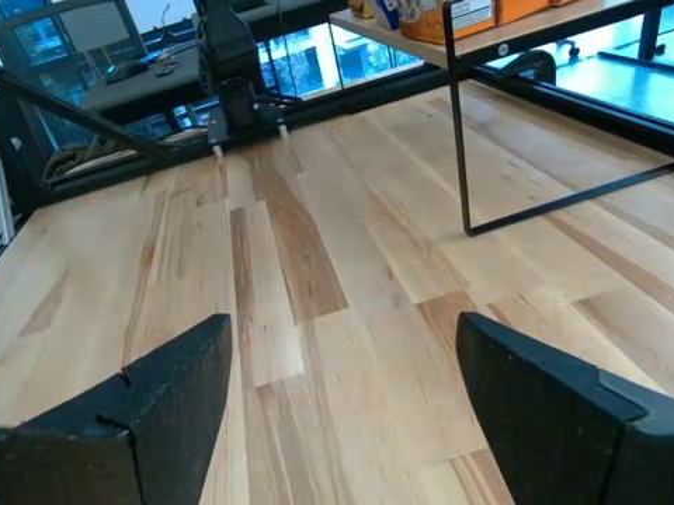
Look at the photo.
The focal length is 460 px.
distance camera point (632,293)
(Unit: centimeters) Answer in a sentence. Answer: The camera is 30.5 centimeters from point (632,293).
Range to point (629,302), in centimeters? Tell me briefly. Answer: Maybe 29.9 centimeters.
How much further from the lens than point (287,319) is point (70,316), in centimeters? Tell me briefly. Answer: Approximately 6.6 centimeters.
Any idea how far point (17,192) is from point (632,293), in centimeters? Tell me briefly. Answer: Around 78.7 centimeters.
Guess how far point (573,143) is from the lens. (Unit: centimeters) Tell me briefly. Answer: Somewhere near 48.9 centimeters.
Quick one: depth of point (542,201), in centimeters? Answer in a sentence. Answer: Point (542,201) sits about 41.3 centimeters away.
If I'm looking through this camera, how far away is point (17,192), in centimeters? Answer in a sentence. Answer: That's 67.1 centimeters.
